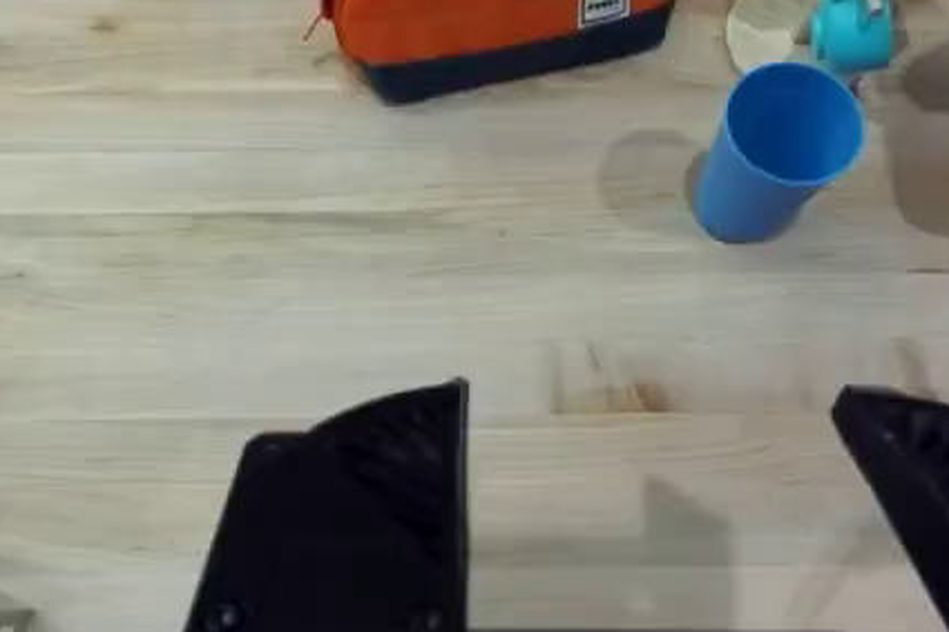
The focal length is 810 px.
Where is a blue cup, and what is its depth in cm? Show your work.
Position in the image: (787, 146)
Endpoints: (699, 218), (837, 81)
Span in the image = sqrt((837 - 699)**2 + (218 - 81)**2) = 194 px
Physical span ~ 10.9 cm
Distance from the camera = focal length * physical span / span in the image = 810 * 10.9 / 194 = 45.5 cm
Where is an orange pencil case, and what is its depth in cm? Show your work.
Position in the image: (461, 14)
Endpoints: (329, 20), (668, 20)
Span in the image = 668 - 329 = 339 px
Physical span ~ 22.9 cm
Distance from the camera = focal length * physical span / span in the image = 810 * 22.9 / 339 = 54.7 cm
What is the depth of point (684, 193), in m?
0.543
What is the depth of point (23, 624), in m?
0.464
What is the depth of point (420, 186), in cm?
54.5
